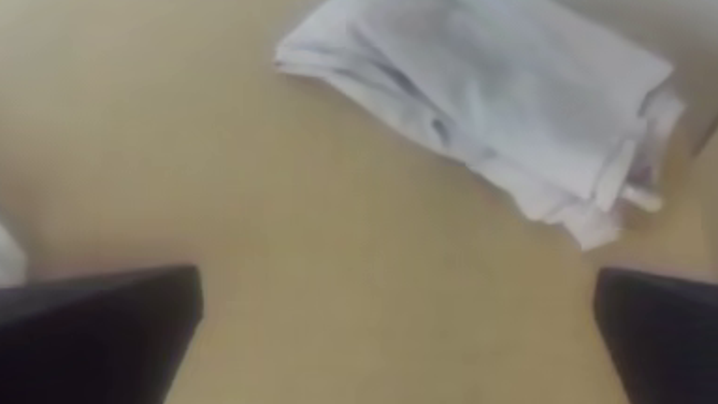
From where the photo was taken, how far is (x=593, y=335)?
37.3cm

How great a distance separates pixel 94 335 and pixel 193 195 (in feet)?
1.06

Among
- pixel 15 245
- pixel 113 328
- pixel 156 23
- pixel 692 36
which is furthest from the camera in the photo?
pixel 692 36

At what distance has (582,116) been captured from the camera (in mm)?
411

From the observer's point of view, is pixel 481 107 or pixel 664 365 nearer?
pixel 664 365

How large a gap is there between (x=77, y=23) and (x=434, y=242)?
329 millimetres

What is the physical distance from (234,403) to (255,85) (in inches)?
9.19

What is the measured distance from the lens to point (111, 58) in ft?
1.49

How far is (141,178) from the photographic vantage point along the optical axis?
397mm

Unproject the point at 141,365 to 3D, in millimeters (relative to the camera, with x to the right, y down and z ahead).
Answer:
(-33, 25, 92)

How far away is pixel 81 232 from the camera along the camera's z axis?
0.37 m

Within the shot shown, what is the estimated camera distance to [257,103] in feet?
1.47

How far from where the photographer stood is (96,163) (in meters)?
0.40

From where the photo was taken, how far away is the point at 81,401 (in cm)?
7.6

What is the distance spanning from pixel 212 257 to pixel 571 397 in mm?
224

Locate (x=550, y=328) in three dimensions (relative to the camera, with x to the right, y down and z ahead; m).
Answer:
(0.114, 0.079, 0.373)

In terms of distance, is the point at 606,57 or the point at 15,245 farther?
the point at 606,57

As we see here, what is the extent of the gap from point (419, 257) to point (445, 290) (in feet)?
0.09

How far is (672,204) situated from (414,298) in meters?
0.21

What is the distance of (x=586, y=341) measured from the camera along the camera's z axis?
1.217 feet

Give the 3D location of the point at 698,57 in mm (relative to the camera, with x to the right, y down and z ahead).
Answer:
(490, -200, 820)

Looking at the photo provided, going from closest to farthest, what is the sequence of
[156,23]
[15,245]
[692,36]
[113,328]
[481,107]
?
[113,328] < [15,245] < [481,107] < [156,23] < [692,36]
